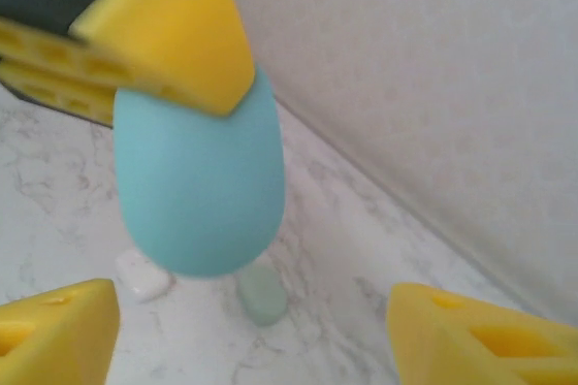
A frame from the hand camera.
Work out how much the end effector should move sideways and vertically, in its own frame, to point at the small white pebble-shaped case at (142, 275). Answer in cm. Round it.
left: 11, down: 21

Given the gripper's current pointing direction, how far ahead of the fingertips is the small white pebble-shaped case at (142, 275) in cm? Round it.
23

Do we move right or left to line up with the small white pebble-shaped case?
left

